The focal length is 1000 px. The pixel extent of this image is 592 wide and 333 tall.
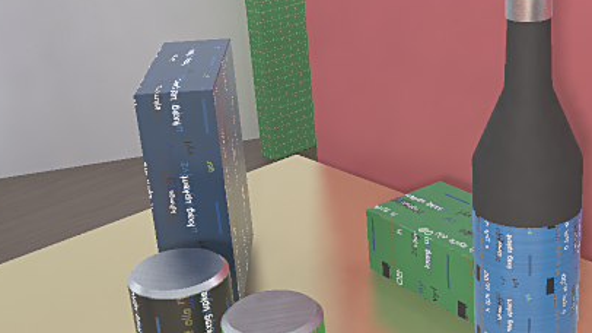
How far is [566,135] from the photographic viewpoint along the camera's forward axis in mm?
650

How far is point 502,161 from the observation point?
2.131 ft

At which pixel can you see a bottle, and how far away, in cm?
[527, 225], 65.5 cm

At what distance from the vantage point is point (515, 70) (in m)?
0.642

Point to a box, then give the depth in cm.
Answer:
(196, 154), 82.7 cm

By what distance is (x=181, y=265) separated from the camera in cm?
73.9

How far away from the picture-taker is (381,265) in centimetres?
92.2

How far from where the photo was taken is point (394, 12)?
108.7cm

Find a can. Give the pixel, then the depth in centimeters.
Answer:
[182,330], 71.2 centimeters

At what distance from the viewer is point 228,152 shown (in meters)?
0.874

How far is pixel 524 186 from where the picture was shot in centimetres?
64.5
